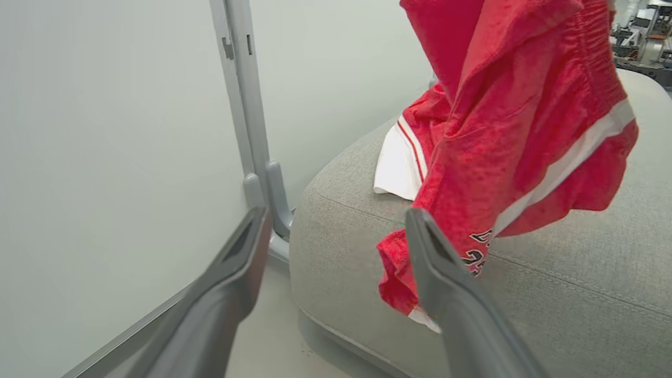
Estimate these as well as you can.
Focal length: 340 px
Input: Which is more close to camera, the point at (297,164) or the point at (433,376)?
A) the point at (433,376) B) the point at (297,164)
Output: A) the point at (433,376)
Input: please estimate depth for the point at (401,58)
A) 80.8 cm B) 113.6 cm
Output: B) 113.6 cm
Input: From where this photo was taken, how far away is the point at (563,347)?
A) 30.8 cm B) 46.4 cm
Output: A) 30.8 cm
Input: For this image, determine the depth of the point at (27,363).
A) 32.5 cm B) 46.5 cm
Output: B) 46.5 cm
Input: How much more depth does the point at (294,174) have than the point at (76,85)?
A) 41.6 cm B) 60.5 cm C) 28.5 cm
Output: A) 41.6 cm
